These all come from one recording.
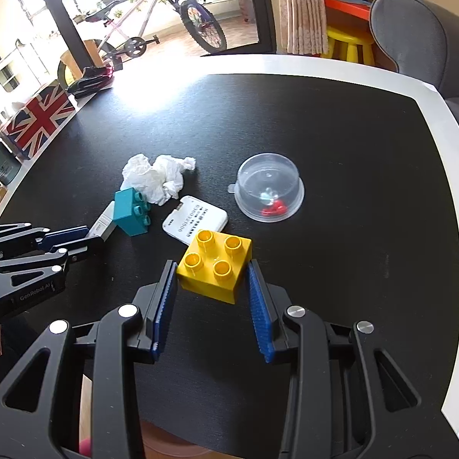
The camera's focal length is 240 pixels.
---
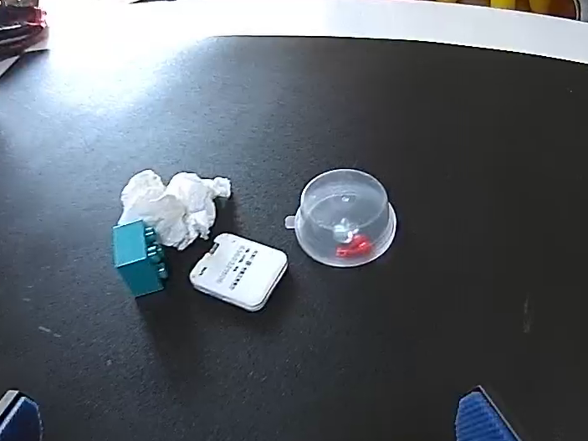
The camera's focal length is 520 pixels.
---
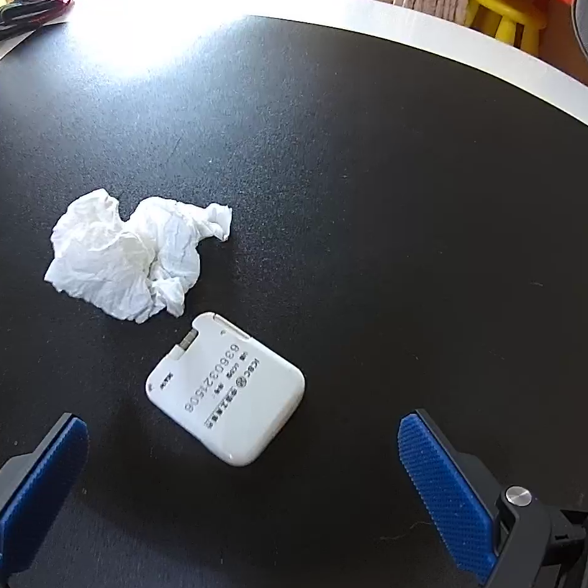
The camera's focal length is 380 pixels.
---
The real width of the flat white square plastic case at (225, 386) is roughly 4.7 centimetres.
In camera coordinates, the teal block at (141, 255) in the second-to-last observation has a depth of 27.9 centimetres.
